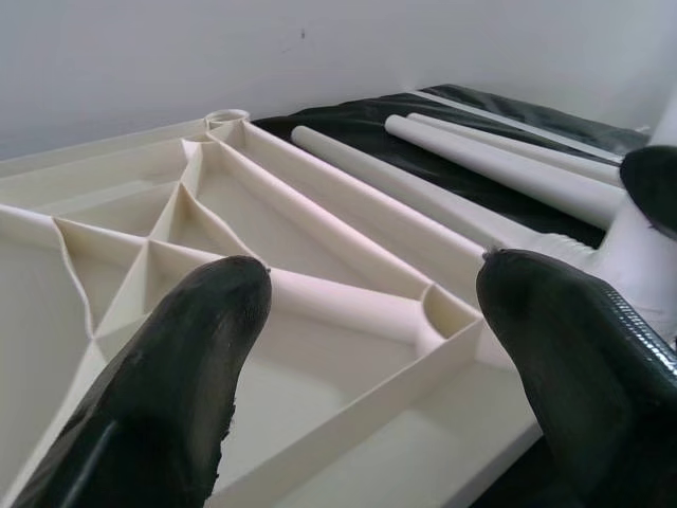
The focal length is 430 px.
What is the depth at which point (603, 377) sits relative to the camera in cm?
6.1

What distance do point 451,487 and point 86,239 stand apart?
0.248 metres

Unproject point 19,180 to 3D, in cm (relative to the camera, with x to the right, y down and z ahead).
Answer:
(-27.5, -6.0, 35.9)

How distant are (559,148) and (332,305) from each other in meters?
0.365

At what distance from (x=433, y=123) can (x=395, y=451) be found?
1.353 feet

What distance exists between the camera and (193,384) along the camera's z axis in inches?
2.44

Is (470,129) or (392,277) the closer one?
(392,277)

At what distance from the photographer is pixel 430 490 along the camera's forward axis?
0.158 meters

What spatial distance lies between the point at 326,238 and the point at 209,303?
0.222 m

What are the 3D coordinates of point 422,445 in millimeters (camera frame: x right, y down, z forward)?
(33, 79, 171)

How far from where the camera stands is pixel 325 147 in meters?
0.428

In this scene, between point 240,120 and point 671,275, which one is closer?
point 671,275

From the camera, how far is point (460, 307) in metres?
0.216

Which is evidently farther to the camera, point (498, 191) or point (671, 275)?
point (498, 191)

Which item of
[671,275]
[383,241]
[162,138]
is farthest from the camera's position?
[162,138]

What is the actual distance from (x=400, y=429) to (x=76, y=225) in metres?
0.226

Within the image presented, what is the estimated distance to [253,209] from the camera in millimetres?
342

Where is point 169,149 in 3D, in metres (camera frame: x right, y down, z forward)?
(-0.165, -0.097, 0.406)

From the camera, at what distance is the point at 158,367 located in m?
0.060

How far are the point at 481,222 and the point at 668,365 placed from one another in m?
0.247

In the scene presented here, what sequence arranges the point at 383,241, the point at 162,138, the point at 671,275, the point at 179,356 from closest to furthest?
1. the point at 179,356
2. the point at 671,275
3. the point at 383,241
4. the point at 162,138

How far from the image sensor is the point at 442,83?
2.509 feet

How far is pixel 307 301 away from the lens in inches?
9.33
